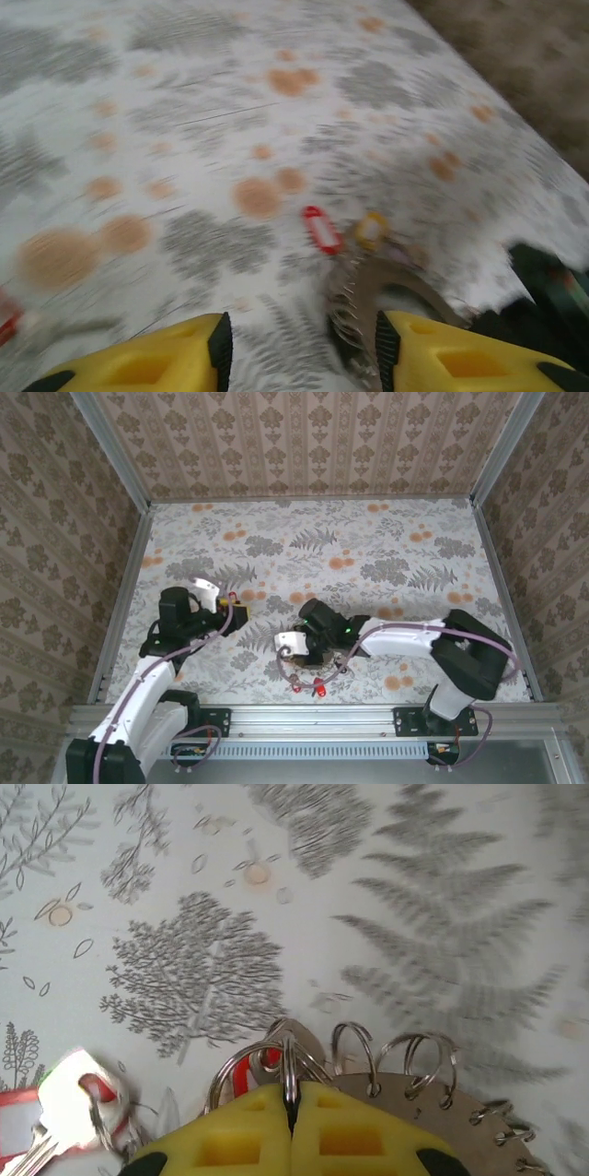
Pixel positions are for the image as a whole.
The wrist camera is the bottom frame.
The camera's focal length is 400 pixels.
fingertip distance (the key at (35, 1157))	3.3 in
